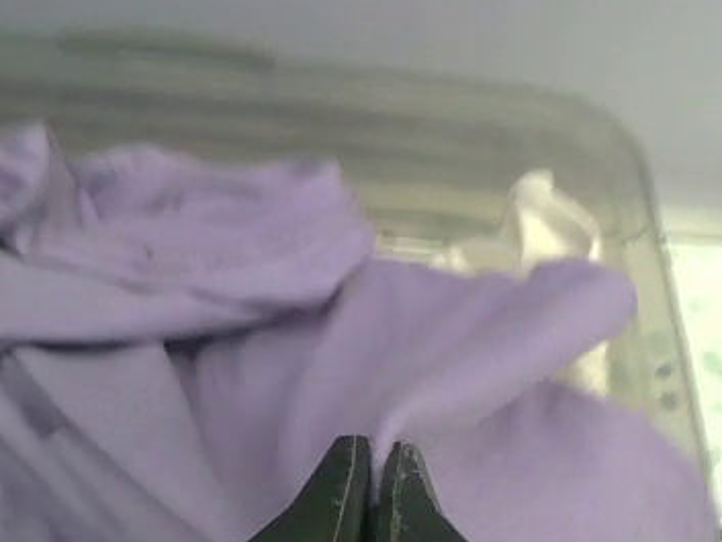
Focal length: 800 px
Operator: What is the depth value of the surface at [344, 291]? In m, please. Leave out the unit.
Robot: 0.295
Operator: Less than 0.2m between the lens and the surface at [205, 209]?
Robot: No.
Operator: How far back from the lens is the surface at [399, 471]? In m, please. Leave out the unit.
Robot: 0.120
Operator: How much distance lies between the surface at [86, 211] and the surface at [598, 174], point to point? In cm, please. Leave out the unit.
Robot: 22.6
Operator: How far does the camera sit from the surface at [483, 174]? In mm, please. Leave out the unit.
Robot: 369
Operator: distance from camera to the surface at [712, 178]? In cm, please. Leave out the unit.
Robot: 43.6
